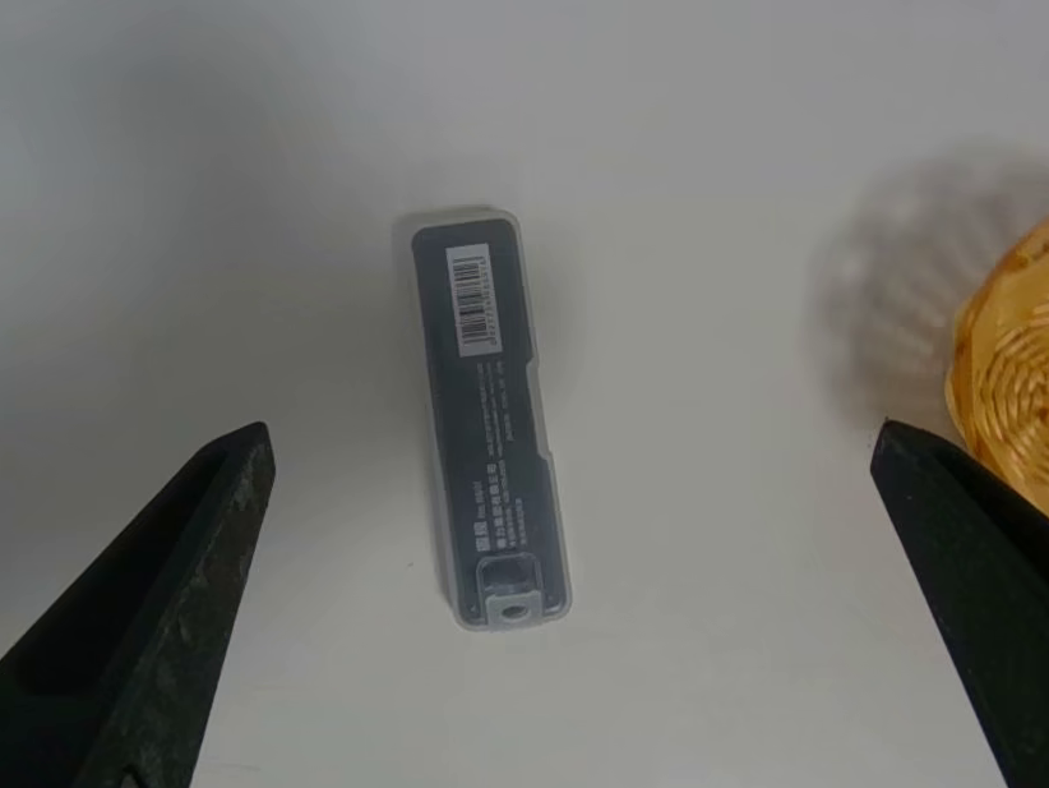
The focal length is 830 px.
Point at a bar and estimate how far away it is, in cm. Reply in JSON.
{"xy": [493, 423], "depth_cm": 25.2}
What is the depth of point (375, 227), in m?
0.273
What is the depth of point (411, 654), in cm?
26.3
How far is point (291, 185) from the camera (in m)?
0.274
